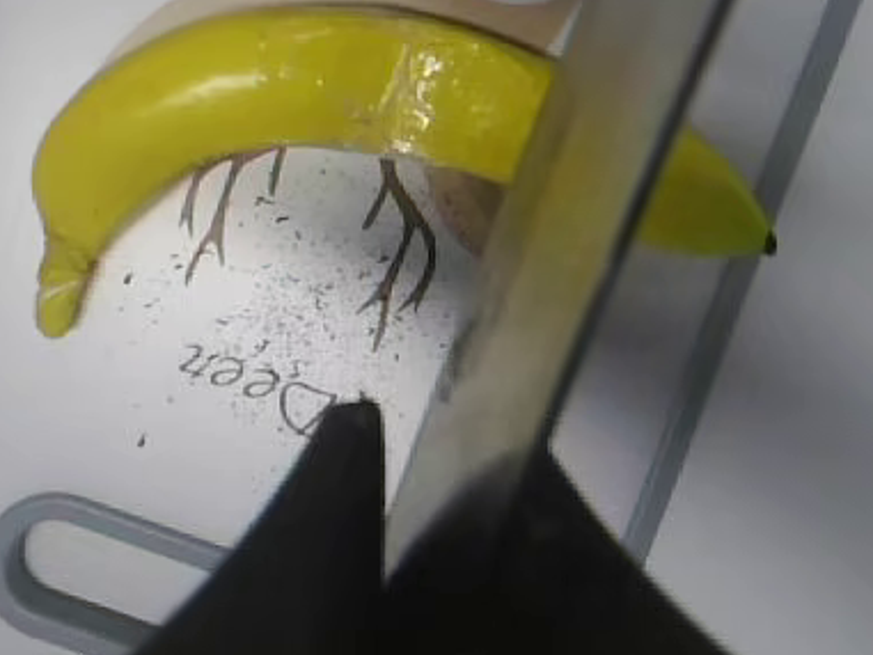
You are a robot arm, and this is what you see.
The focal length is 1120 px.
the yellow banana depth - 26.5 cm
